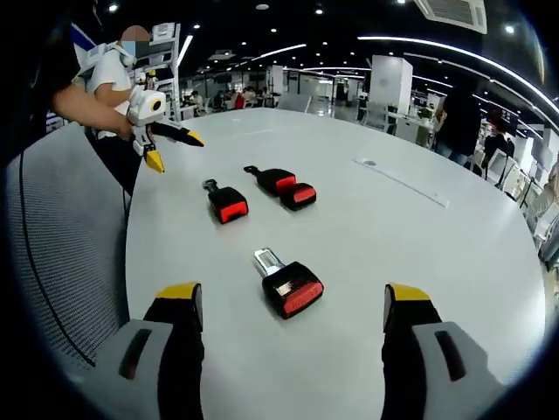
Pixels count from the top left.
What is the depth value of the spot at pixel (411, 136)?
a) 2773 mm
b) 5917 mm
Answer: a
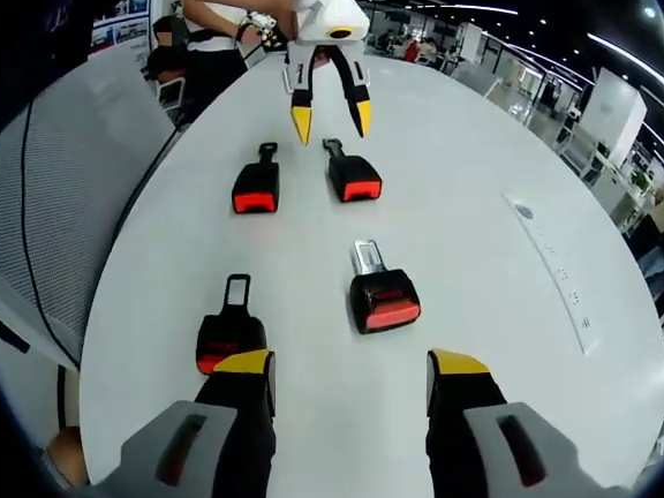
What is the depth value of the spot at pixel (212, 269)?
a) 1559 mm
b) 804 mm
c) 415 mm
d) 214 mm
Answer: d
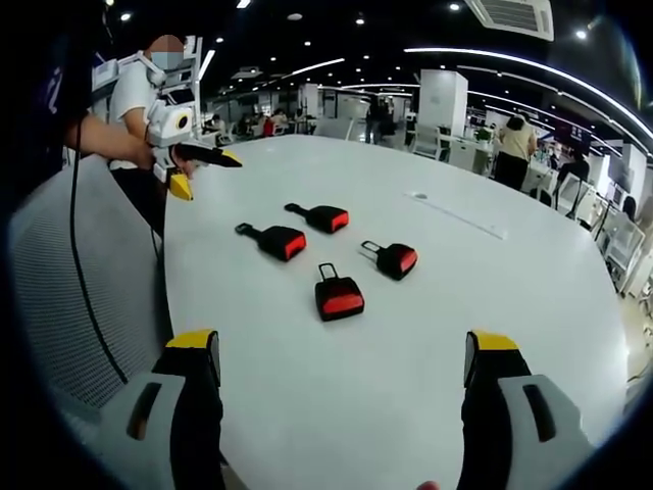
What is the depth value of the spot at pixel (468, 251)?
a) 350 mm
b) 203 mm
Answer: a
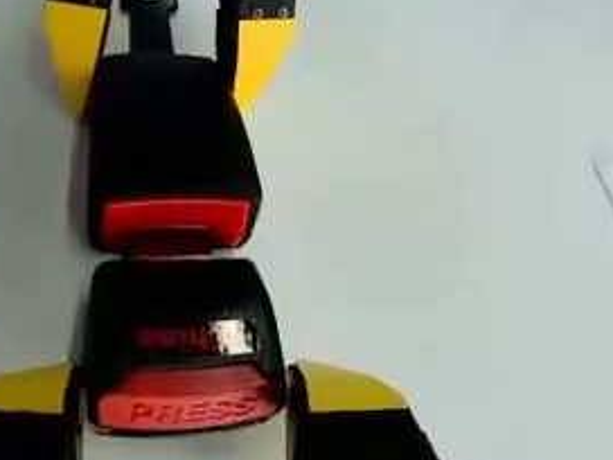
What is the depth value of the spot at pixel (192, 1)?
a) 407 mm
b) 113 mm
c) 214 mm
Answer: c
